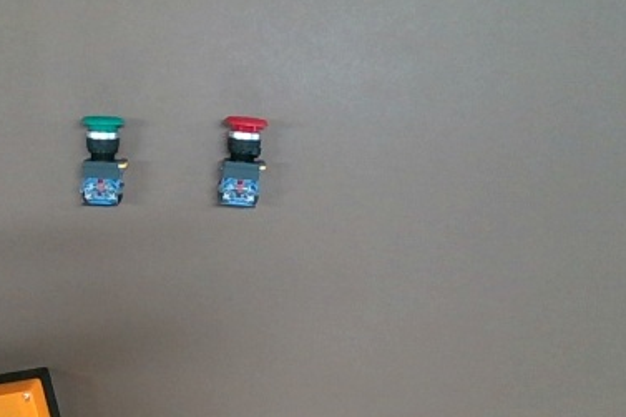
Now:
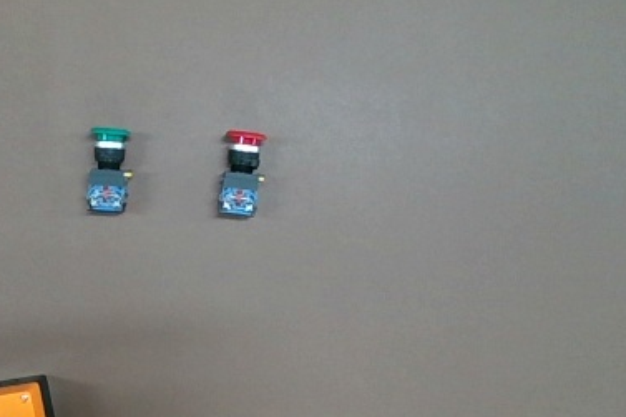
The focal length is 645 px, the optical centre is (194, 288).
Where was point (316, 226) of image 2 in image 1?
[320, 214]
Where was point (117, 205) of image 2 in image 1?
[112, 198]
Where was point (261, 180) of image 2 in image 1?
[262, 168]
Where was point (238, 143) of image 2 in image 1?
[237, 131]
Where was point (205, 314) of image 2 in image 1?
[206, 305]
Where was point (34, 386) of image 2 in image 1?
[35, 383]
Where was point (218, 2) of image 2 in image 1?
out of view
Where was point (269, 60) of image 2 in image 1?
[270, 37]
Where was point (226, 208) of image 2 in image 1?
[226, 199]
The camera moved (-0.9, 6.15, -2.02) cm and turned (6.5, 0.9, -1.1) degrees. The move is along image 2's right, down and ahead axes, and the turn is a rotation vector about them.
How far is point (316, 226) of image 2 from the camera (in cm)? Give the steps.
Match in image 1: (320, 214)
Lens distortion: small
With the camera's turn undone = (320, 214) rotated by (-6.5, -0.9, 1.1) degrees = (309, 290)
Disparity in y = 290 − 226 = 64 px
Pixels from centre = 290 − 288 = 2 px
Depth = (focal length × move down − pixels from centre × move ahead) / disparity = (645 × 6.15 − 2 × (-2.02)) / 64 = (3966.75 − (-4.04)) / 64 = 3970.79 / 64 = 62.0 cm
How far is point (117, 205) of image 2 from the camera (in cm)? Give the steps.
Match in image 1: (112, 198)
Lens distortion: small
With the camera's turn undone = (112, 198) rotated by (-6.5, -0.9, 1.1) degrees = (104, 270)
Disparity in y = 270 − 205 = 65 px
Pixels from centre = 270 − 288 = -18 px
Depth = (focal length × move down − pixels from centre × move ahead) / disparity = (645 × 6.15 − (-18) × (-2.02)) / 65 = (3966.75 − 36.36) / 65 = 3930.39 / 65 = 60.5 cm
